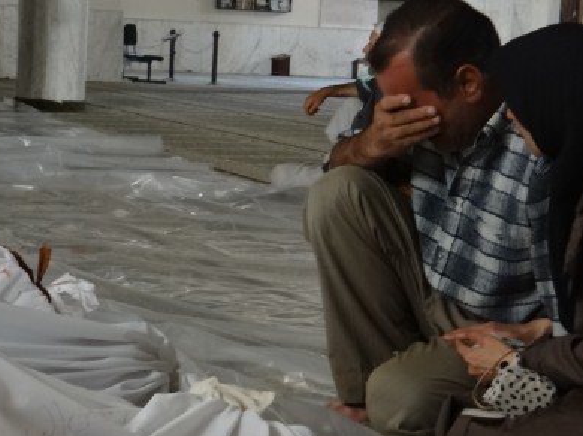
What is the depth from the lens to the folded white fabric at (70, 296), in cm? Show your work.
Edge pixels: (48, 292), (96, 292)
True size across the view ≈ 12.0 cm
Size in the image = 96 − 48 = 48 px
Focal length ≈ 1450 px
Distance = focal length × true size / size in the image = 1450 × 12.0 / 48 = 362.5 cm
